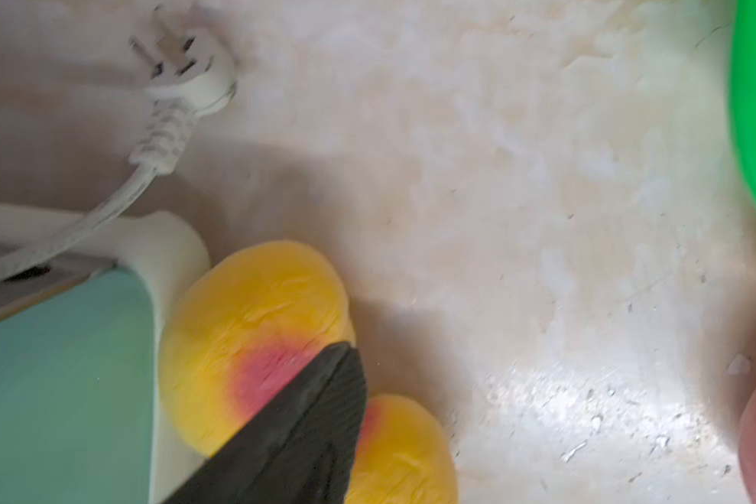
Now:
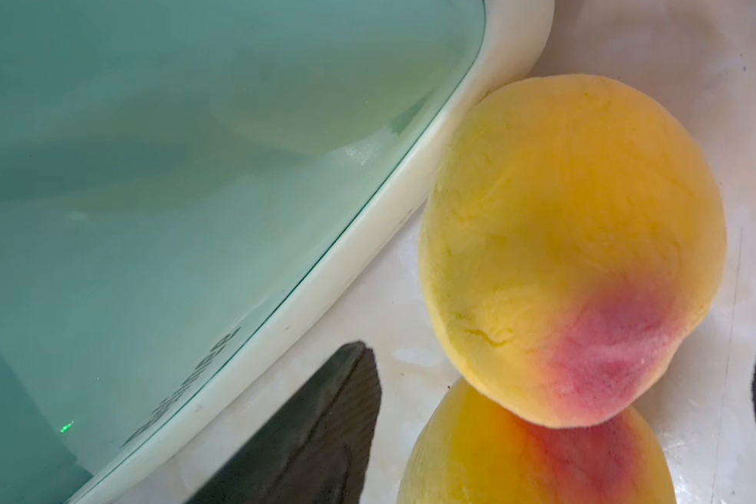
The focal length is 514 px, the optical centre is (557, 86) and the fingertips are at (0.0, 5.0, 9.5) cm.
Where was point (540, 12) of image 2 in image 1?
[186, 245]
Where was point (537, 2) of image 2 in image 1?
[180, 242]
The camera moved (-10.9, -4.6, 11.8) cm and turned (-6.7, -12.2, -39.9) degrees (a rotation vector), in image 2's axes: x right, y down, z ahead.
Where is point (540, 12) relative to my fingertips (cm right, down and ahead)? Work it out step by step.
Match in image 1: (186, 245)
Lens distortion: small
With the camera's turn undone = (186, 245) rotated by (6.7, 12.2, 39.9) degrees = (332, -35)
Parallax in x = 332 - 540 = -208 px
Pixels from centre = 332 - 557 = -225 px
Depth = (focal length * move right - pixels from centre * move ahead) / parallax = (514 * (-10.9) - (-225) * 11.8) / (-208) = (-5602.6 - (-2655)) / (-208) = -2947.6 / (-208) = 14.2 cm
Right of the camera = (x - centre x) * depth / focal length = (540 - 557) * 14.2 / 514 = -0.5 cm
Down from the camera = (y - centre y) * depth / focal length = (12 - 86) * 14.2 / 514 = -2.0 cm
From the fingertips = (right, down, depth) - fingertips = (-0.5, -2.0, 14.2) - (0.0, 5.0, 9.5) = (-0.5, -7.0, 4.7) cm
Between the fingers? no
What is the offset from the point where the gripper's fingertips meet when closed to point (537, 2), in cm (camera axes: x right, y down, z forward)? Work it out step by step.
Match in image 1: (180, 242)
Lens distortion: small
With the camera's turn undone = (180, 242) rotated by (6.7, 12.2, 39.9) degrees = (330, -40)
Parallax in x = 330 - 537 = -207 px
Pixels from centre = 330 - 557 = -227 px
Depth = (focal length * move right - pixels from centre * move ahead) / parallax = (514 * (-10.9) - (-227) * 11.8) / (-207) = (-5602.6 - (-2678.6)) / (-207) = -2924 / (-207) = 14.1 cm
Right of the camera ≈ -0.5 cm
Down from the camera ≈ -2.1 cm
From the fingertips = (right, down, depth) - fingertips = (-0.5, -2.1, 14.1) - (0.0, 5.0, 9.5) = (-0.5, -7.1, 4.6) cm
Between the fingers? no
